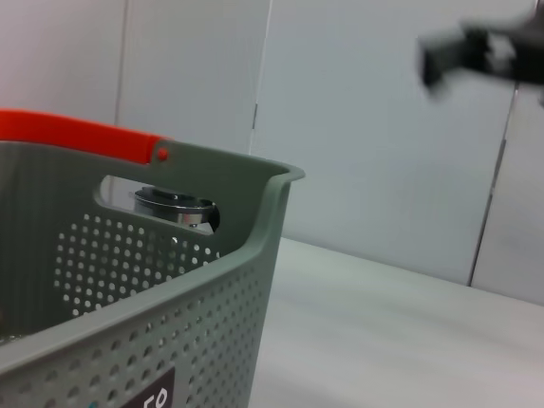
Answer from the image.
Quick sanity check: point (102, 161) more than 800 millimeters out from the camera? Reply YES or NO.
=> NO
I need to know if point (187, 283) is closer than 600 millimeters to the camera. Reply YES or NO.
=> YES
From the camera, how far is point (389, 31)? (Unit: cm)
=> 83 centimeters
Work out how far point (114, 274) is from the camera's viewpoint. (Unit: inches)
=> 18 inches
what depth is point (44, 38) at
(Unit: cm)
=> 52 centimeters
